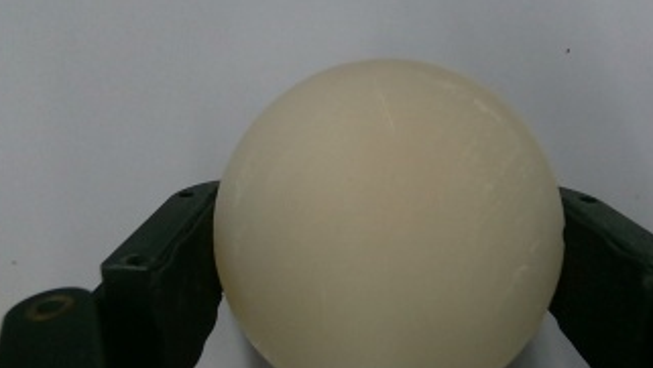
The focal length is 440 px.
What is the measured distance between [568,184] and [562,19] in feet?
0.155

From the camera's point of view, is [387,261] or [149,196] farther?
[149,196]

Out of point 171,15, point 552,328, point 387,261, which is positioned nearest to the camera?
point 387,261

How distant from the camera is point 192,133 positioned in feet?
0.397

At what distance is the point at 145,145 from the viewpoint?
121mm

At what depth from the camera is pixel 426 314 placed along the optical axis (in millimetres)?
64

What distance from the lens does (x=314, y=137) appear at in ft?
0.233

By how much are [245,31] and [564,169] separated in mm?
95

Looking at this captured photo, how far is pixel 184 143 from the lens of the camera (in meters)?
0.120

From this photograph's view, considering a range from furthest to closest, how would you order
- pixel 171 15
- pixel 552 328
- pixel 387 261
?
1. pixel 171 15
2. pixel 552 328
3. pixel 387 261

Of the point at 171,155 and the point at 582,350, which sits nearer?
the point at 582,350

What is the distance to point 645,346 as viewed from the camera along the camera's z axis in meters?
0.064

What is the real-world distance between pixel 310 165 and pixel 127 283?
3.1 centimetres

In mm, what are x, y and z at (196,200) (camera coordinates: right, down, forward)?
(-25, 3, 85)

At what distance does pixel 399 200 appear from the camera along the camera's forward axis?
6.6cm

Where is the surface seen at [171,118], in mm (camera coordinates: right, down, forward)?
(-42, -18, 122)

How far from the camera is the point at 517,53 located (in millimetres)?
120

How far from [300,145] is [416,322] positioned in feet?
0.106

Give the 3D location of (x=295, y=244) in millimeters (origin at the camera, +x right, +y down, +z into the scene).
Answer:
(-5, 9, 68)

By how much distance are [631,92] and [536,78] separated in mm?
26

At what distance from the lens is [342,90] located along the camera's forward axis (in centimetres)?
7.4

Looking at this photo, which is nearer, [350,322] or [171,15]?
[350,322]

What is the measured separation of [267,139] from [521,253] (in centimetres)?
4.4
